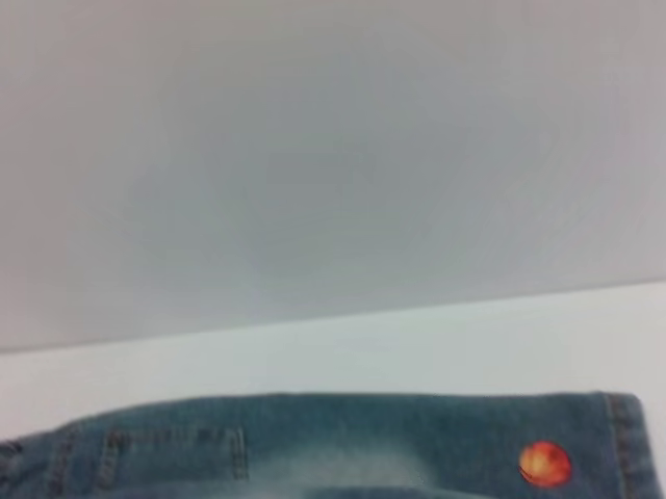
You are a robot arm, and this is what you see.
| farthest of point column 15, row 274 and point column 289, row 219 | Point column 15, row 274. |
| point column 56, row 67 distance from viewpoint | 42 centimeters. |
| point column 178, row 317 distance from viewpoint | 58 centimeters. |
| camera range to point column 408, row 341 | 50 centimeters. |
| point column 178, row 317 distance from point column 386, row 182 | 26 centimeters. |
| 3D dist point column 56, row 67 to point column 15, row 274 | 24 centimeters. |
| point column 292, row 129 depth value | 42 centimeters. |
